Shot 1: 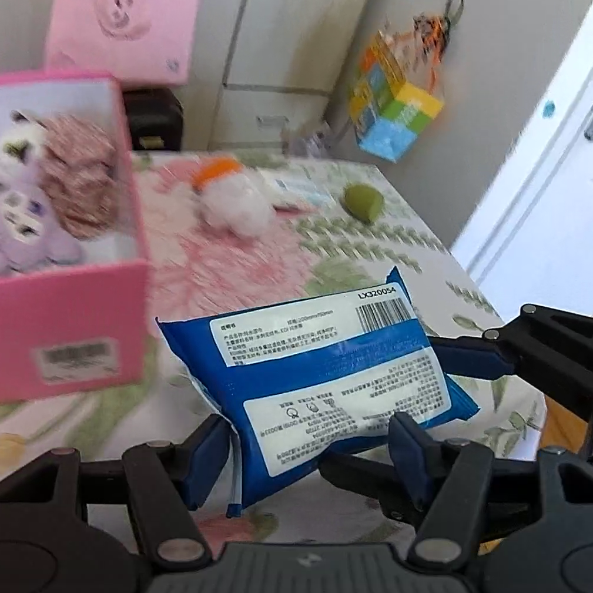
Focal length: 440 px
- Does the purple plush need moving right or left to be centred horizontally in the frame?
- Right
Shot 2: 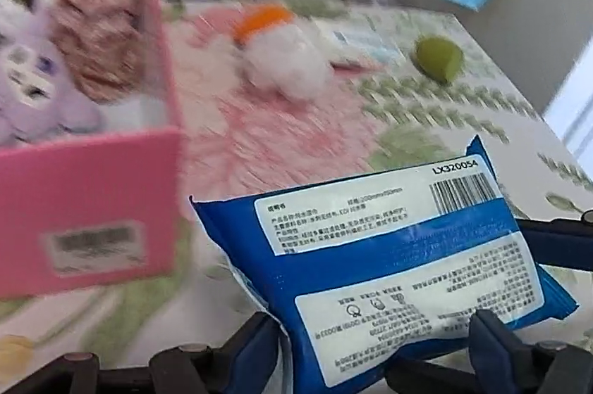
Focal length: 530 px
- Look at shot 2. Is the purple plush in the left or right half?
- Left
